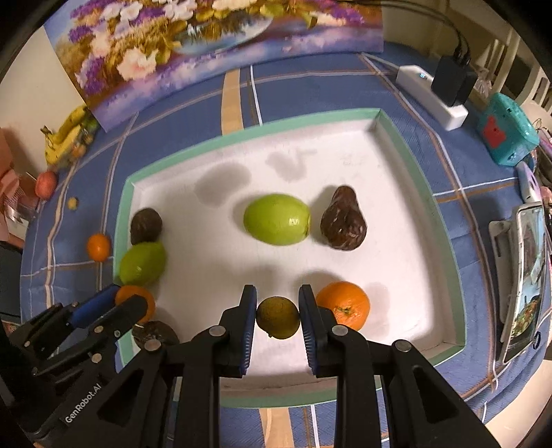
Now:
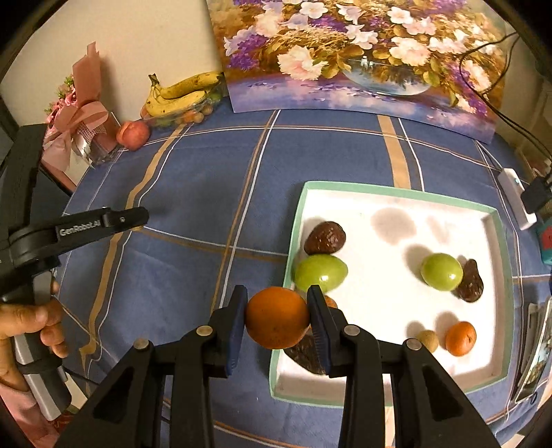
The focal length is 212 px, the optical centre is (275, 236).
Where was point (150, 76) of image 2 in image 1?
[42, 130]
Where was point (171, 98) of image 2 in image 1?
[60, 142]
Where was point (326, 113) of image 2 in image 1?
[175, 96]
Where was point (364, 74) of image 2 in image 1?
[195, 42]
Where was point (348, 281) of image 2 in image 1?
[170, 263]
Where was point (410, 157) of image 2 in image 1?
[248, 99]
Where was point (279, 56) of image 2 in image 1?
[118, 66]
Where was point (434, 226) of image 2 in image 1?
[279, 162]
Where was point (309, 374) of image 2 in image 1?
hidden
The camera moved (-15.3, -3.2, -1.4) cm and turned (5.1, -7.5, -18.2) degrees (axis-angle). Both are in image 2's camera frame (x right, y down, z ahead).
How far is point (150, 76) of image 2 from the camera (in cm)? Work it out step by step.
In image 1: (42, 130)
Lens distortion: too large to triangulate
Estimated depth ~ 33.7 cm
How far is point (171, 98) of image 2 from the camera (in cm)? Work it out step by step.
In image 1: (60, 142)
Lens distortion: too large to triangulate
Estimated depth ~ 37.9 cm
